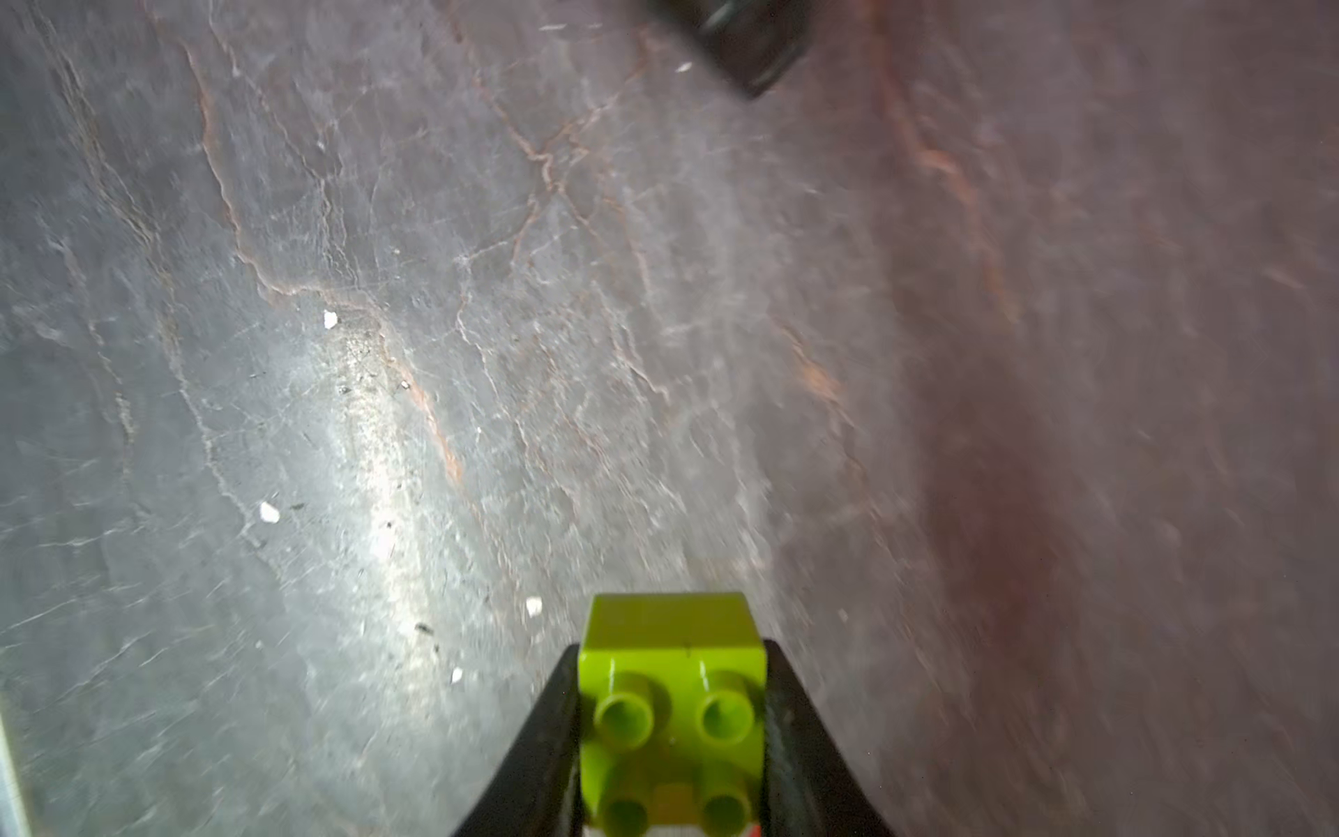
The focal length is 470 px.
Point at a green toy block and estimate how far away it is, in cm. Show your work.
Position in the image: (671, 669)
Edges: (581, 715), (761, 715)
Span in pixels = 761 - 581 = 180 px
Real span ≈ 2.9 cm
Distance = focal length × real span / span in pixels = 470 × 2.9 / 180 = 7.6 cm
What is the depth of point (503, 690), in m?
0.212
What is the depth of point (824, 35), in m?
0.213
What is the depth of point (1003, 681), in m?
0.241
